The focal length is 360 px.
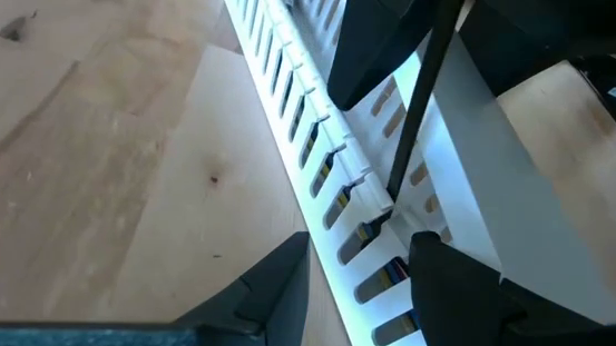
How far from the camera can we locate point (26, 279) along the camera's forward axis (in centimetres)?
8.8

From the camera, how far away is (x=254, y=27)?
0.506 ft

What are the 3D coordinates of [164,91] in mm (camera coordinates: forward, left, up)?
(138, 54, 30)

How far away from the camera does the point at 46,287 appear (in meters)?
0.089

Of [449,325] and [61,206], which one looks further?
[61,206]

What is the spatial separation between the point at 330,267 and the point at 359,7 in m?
0.079

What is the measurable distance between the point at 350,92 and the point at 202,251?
2.55 inches

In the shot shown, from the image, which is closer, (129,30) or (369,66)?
(369,66)

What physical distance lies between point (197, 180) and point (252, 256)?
3.1cm

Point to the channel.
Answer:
(299, 104)

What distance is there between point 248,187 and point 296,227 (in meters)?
0.022

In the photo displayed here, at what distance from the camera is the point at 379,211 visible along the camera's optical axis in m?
0.103

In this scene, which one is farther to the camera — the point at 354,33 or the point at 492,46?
the point at 492,46

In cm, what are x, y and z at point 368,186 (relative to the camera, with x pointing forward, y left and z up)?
(10.6, -1.8, -0.4)

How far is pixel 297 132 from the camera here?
0.428ft

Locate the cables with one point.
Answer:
[367, 227]

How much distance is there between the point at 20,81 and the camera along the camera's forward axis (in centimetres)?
11.8

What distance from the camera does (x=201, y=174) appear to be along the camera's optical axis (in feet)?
0.406

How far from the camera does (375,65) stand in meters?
0.099
